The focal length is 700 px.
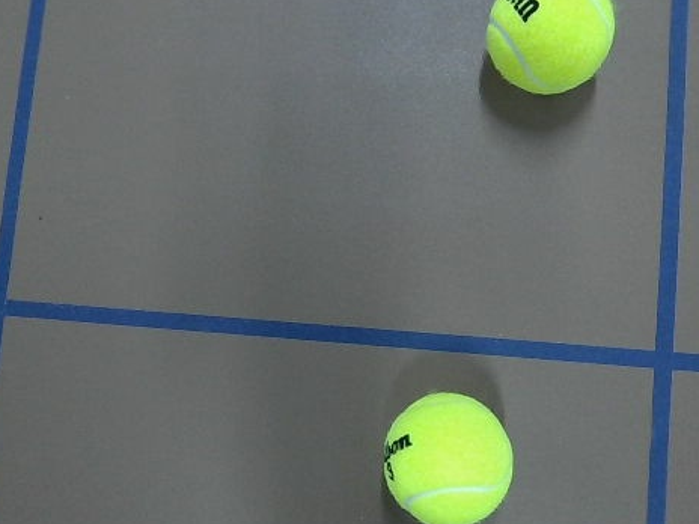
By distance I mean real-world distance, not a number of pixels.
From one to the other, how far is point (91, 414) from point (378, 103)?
0.258 meters

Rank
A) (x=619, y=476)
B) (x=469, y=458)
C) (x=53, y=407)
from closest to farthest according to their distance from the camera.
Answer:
1. (x=469, y=458)
2. (x=619, y=476)
3. (x=53, y=407)

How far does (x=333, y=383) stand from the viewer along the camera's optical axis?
41.4 centimetres

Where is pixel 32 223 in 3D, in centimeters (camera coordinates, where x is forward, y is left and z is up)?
(44.0, 19.9, 2.4)

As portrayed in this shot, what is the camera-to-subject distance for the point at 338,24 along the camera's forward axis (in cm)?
42.9

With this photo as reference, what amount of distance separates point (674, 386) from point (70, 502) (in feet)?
1.192

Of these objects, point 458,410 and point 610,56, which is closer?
point 458,410

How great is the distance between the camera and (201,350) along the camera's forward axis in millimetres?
424

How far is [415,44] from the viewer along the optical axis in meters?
0.423

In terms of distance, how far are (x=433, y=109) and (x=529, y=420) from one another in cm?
19.3

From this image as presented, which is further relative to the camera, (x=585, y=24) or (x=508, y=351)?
(x=508, y=351)

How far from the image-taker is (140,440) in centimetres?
42.3

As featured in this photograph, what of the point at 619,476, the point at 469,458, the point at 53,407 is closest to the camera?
the point at 469,458

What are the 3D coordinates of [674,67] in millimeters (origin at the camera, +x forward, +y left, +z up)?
(406, -192, 116)

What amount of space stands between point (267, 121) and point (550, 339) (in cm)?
21.5

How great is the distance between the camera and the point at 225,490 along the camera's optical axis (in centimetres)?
41.6

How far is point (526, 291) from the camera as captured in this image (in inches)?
16.01

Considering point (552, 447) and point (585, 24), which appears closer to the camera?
point (585, 24)

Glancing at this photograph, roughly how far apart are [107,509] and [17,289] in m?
0.146

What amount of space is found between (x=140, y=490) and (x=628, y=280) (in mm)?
315

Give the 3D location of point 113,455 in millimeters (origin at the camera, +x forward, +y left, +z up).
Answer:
(424, 142, -117)

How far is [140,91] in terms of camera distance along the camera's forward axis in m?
0.438

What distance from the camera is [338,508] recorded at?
40.9 centimetres
